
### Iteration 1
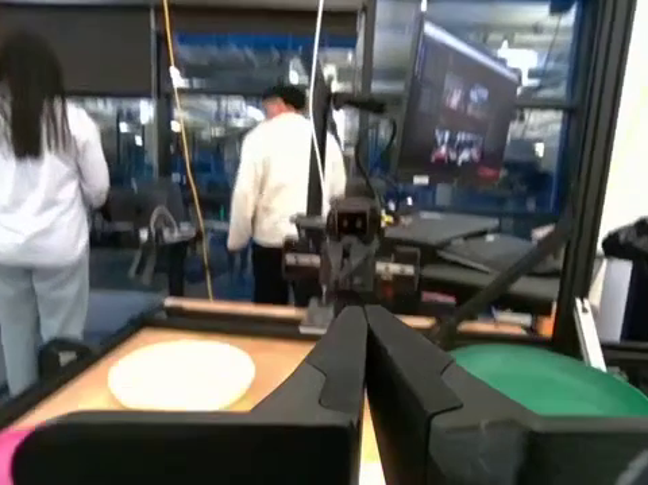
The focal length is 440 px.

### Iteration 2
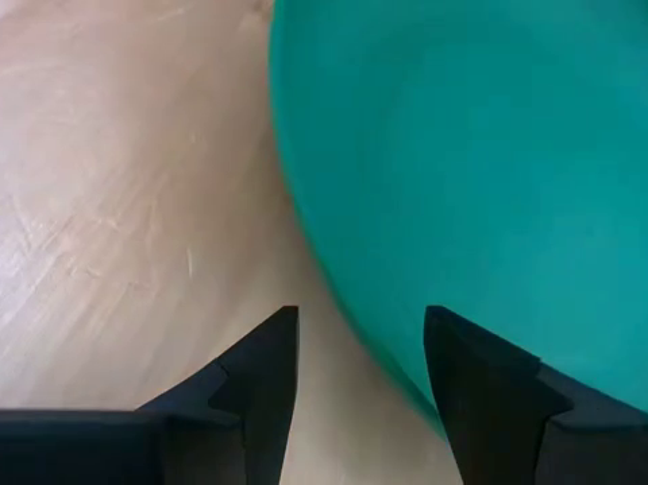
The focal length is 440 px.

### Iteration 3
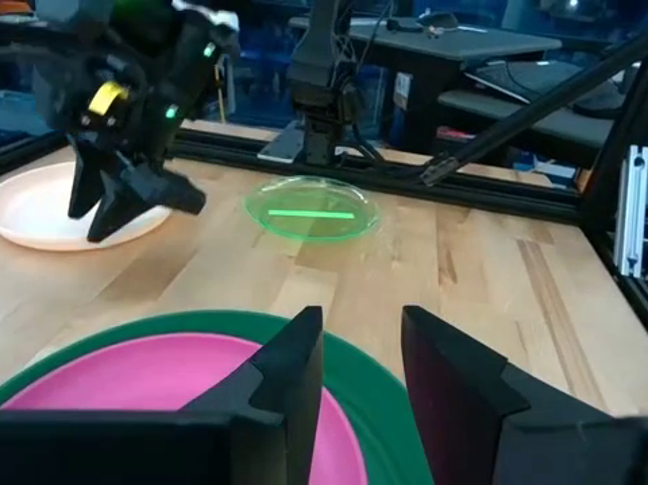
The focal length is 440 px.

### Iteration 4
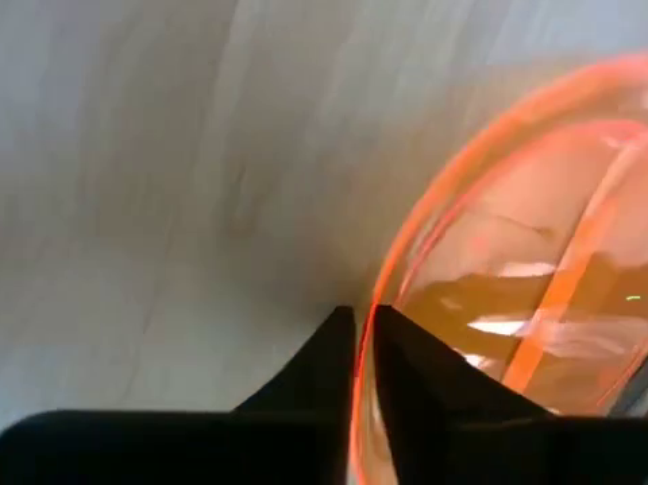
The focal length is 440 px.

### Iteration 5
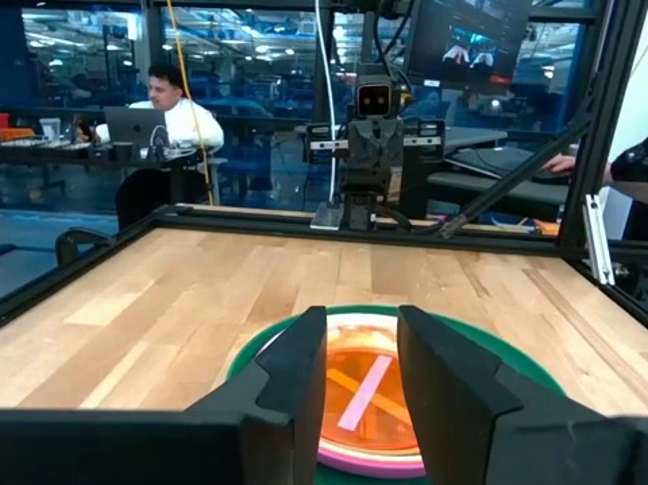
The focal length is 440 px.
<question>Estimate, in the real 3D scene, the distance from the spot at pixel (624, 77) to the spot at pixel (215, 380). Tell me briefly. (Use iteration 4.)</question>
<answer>Around 0.15 metres.</answer>
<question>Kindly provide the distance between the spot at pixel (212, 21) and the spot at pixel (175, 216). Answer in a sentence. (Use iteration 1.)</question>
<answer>That's roughly 1.69 metres.</answer>
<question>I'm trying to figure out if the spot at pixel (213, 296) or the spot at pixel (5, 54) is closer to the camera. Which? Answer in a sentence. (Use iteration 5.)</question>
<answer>The spot at pixel (213, 296) is nearer.</answer>
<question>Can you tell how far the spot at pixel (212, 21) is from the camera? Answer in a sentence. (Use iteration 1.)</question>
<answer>I'd say 3.18 metres.</answer>
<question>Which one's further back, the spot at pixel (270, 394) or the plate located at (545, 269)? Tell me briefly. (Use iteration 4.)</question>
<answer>The plate located at (545, 269), I'd say.</answer>
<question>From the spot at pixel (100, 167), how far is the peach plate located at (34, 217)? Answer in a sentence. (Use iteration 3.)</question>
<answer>I get 0.14 metres.</answer>
